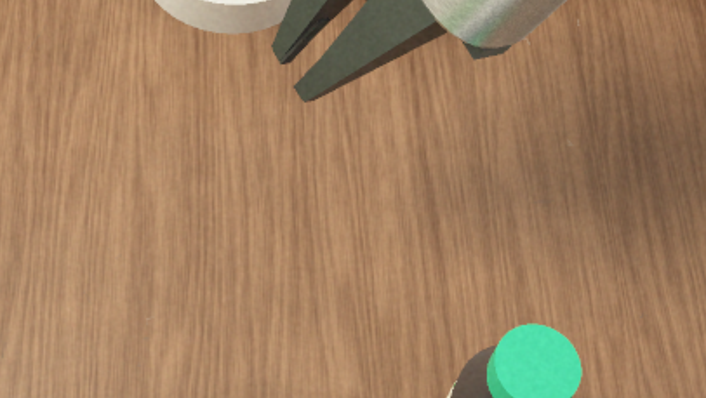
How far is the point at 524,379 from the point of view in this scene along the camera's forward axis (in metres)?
0.44

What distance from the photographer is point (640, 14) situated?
2.189 feet

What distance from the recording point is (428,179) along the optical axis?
60.4 centimetres

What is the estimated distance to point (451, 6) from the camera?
0.40 metres

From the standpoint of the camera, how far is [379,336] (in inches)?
22.17

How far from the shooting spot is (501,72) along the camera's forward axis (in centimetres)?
63.9
